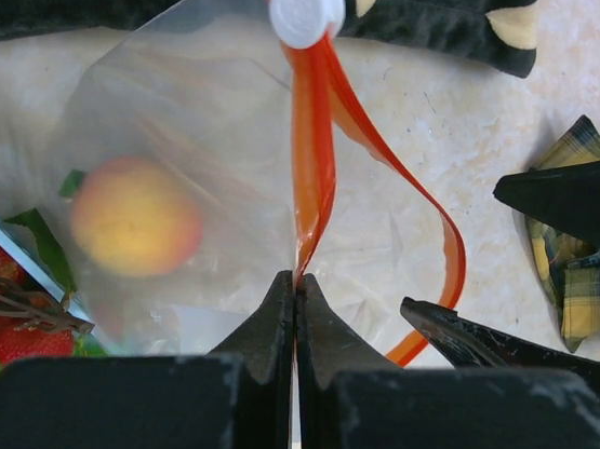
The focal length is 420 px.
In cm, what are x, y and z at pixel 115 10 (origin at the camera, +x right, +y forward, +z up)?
(-11.0, 24.9, 12.7)

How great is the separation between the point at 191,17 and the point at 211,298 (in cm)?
20.8

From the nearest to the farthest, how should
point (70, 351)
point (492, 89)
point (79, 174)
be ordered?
point (70, 351)
point (79, 174)
point (492, 89)

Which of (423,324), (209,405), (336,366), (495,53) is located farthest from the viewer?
(495,53)

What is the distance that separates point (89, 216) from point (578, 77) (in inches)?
21.83

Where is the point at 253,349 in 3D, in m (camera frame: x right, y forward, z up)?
(-0.009, 0.083, -0.025)

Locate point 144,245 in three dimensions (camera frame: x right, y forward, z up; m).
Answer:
(-0.114, 0.307, -0.015)

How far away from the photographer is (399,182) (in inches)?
16.01

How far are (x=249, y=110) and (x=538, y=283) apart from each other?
14.97 inches

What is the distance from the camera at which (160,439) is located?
0.099 ft

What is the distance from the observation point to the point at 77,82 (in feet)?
0.984

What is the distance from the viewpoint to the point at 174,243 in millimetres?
317

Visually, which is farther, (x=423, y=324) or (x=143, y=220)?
(x=143, y=220)

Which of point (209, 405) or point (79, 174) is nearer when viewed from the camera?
point (209, 405)

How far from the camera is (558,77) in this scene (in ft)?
1.616

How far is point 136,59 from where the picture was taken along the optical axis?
0.312 metres

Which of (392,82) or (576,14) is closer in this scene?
(392,82)

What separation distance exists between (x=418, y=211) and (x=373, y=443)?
0.400m

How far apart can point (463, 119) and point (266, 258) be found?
0.257 m

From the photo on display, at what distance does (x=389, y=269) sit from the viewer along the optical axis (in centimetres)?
40.3

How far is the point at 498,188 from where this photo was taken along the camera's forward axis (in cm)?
19.0

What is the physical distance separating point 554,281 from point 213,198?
0.392 m

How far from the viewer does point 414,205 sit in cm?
41.2
